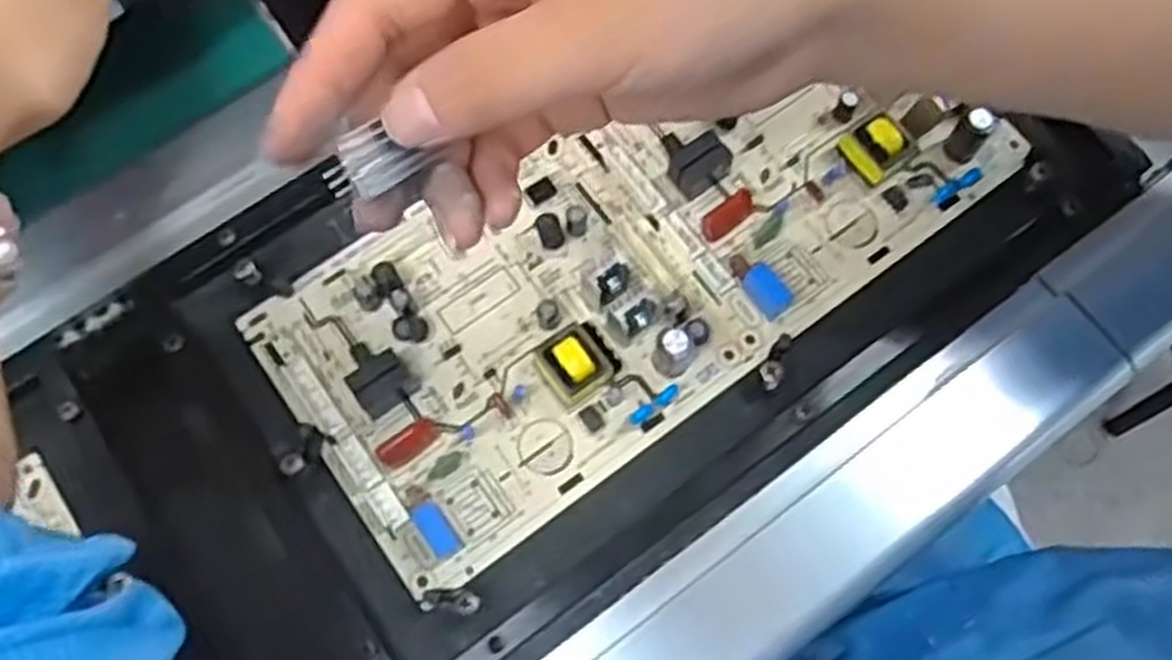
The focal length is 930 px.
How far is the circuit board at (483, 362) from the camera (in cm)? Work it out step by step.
Edge pixels: (331, 470), (759, 187)
Actual size ≈ 18.6 cm
Apparent size = √((759 - 331)² + (470 - 187)²) = 513 px
Distance from the camera = focal length · actual size / apparent size = 930 · 18.6 / 513 = 33.7 cm
